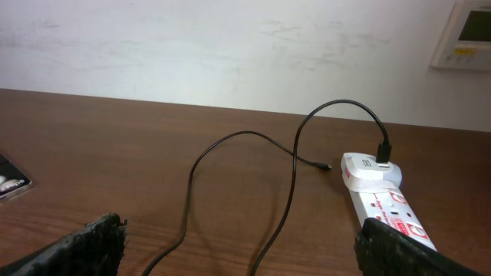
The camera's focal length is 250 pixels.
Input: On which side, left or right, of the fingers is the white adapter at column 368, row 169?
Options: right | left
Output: right
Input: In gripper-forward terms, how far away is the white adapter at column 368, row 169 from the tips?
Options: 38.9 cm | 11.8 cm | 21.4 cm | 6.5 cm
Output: 21.4 cm
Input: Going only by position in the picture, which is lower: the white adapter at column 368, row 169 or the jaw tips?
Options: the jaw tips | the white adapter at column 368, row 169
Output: the jaw tips
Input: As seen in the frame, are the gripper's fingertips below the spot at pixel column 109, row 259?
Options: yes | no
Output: no
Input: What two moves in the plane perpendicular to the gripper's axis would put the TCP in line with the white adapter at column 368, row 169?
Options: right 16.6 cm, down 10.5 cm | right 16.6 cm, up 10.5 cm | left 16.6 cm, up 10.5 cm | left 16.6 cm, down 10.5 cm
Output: right 16.6 cm, down 10.5 cm
